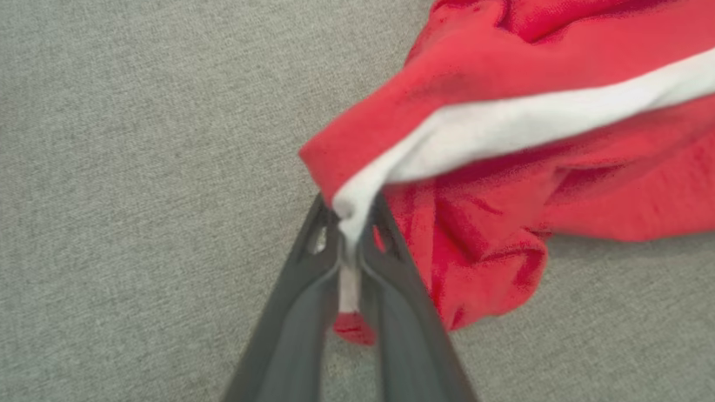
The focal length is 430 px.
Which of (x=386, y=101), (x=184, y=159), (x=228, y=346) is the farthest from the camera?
(x=184, y=159)

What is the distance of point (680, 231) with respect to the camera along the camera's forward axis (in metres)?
0.15

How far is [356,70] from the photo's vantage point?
18.6 centimetres

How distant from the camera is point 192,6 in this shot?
0.19 m

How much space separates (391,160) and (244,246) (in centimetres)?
8.5

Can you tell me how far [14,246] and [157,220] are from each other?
0.176ft

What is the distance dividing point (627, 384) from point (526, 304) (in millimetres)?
44

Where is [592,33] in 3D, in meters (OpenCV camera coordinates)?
(0.061, -0.043, 0.109)

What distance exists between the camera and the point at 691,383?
0.16 meters

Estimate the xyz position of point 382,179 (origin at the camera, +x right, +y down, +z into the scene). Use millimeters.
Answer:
(5, -5, 93)

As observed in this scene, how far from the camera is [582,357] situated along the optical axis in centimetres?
15.7

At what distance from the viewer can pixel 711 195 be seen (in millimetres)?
148

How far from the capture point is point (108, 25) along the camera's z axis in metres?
0.19

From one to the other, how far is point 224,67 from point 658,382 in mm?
209

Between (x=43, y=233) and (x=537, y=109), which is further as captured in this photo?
(x=43, y=233)

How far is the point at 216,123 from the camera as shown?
0.17 metres

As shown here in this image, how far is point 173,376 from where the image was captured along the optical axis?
142 mm

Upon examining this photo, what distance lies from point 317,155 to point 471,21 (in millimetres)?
55

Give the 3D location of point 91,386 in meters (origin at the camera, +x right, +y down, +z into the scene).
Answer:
(-0.089, 0.062, 0.139)

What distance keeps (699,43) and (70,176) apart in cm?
21.2

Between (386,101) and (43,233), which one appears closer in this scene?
(386,101)

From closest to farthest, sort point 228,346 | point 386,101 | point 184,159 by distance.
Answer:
point 386,101, point 228,346, point 184,159
